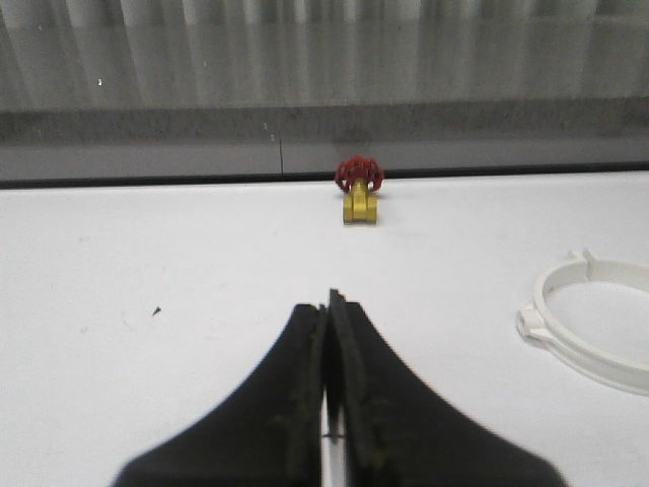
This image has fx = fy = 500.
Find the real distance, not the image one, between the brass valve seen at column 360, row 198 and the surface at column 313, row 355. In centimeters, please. About 40.0 centimeters.
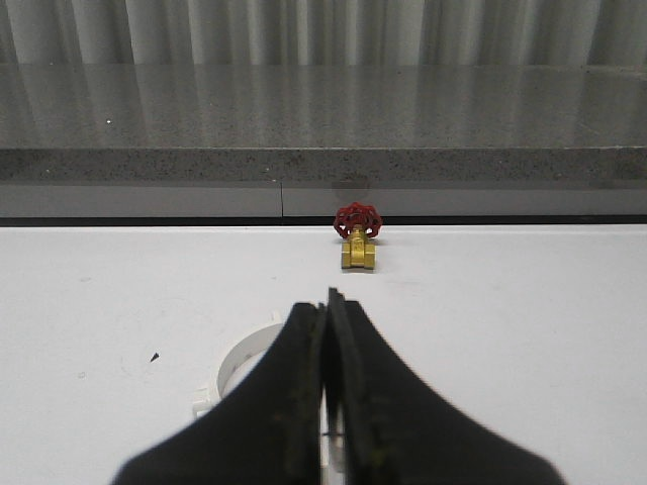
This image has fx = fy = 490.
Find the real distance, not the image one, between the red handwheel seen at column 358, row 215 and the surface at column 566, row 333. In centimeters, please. About 22.5 centimeters.
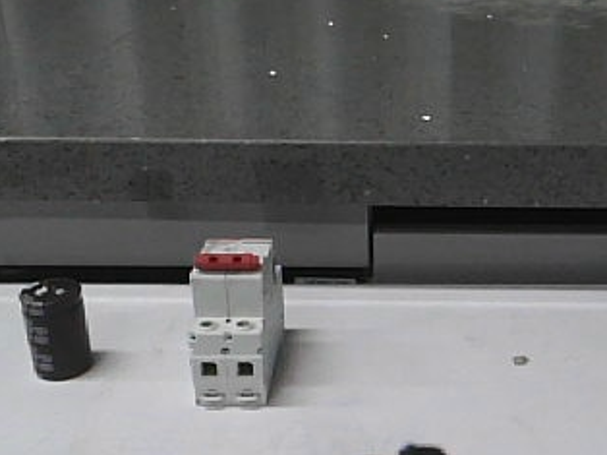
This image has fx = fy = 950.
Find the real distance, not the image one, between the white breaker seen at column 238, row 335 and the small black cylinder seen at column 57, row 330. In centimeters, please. About 10.1 centimeters.
